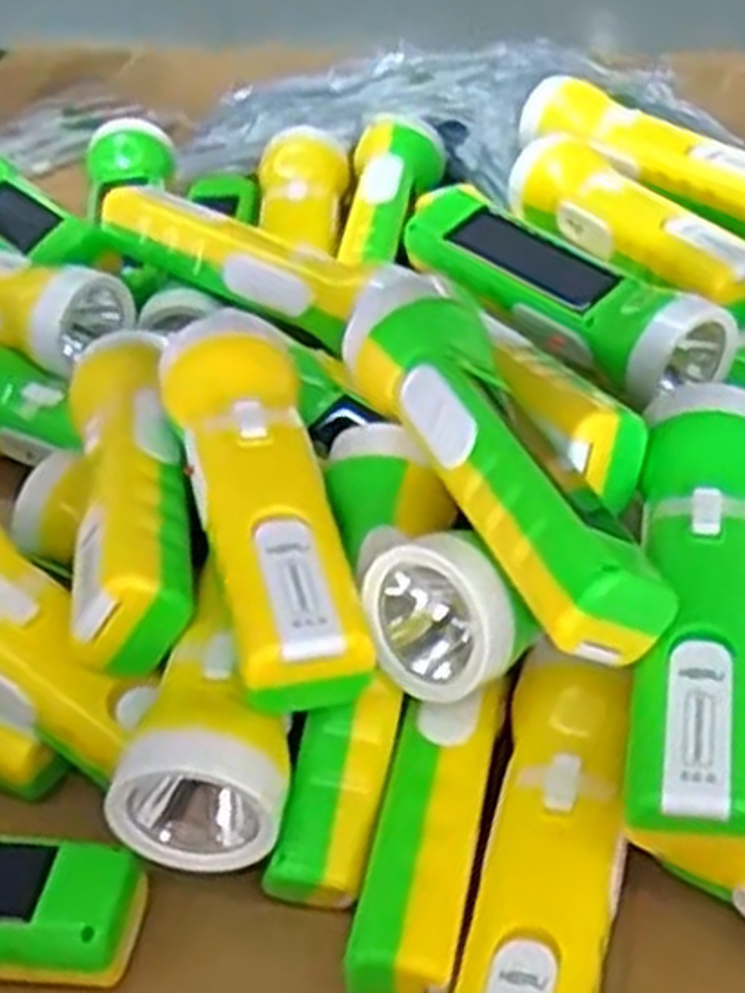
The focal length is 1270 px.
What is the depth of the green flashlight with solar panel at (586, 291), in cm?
56.9
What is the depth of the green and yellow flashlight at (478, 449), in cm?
43.7
